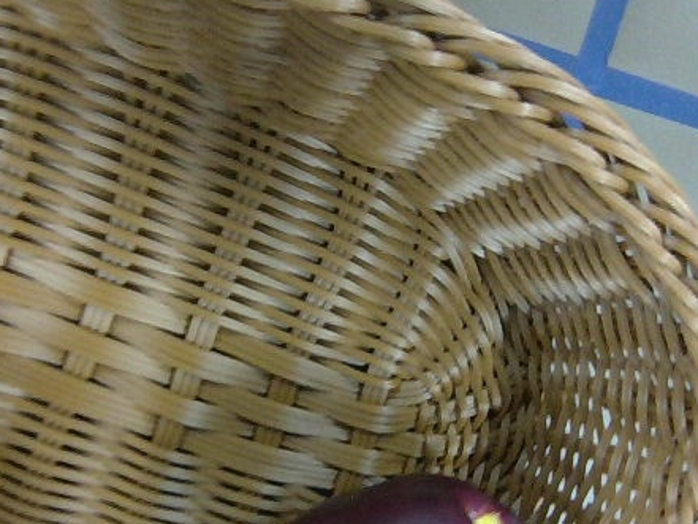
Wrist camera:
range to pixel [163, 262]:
22.6 cm
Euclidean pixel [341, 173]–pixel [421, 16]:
7.4 cm
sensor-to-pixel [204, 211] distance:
22.5 cm
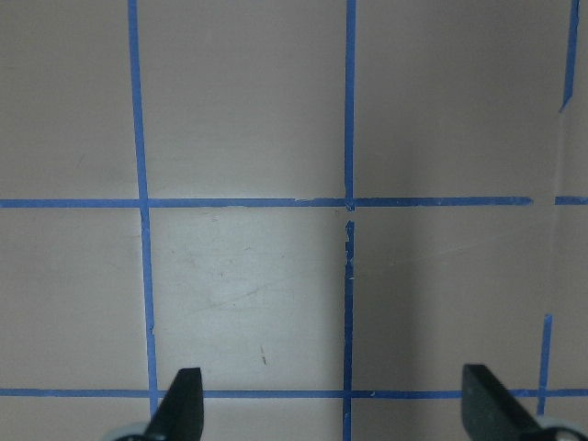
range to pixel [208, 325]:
51.6 cm
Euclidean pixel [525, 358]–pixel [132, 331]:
47.8 cm
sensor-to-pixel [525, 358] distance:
51.8 cm
